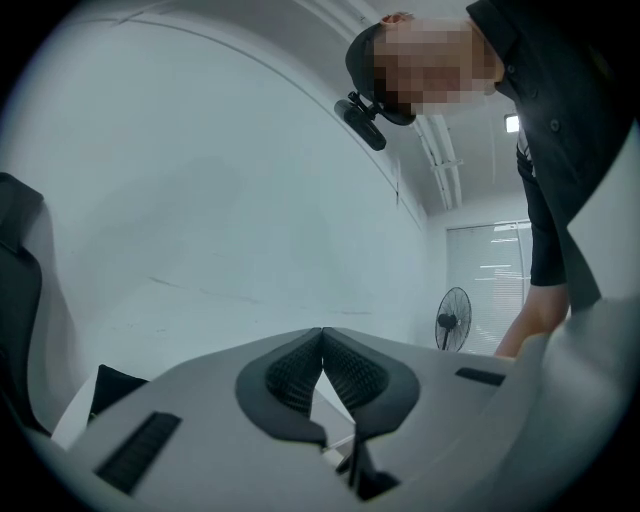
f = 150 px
- depth of the spot at column 318, row 298 (metres): 0.615
- the spot at column 242, row 204 camera distance (metres): 0.429
- z offset the spot at column 427, row 296 from the spot at column 278, row 123 (metres): 1.406
- dist the spot at column 278, row 123 to the spot at column 427, row 296 (metres): 2.530
- straight-line distance the spot at column 242, row 204 to the spot at column 382, row 215 (metres): 0.933
- more distant of the spot at column 414, row 294 / the spot at column 424, row 294: spot at column 424, row 294
- camera-to-spot at column 382, row 215 distance (metres): 1.035
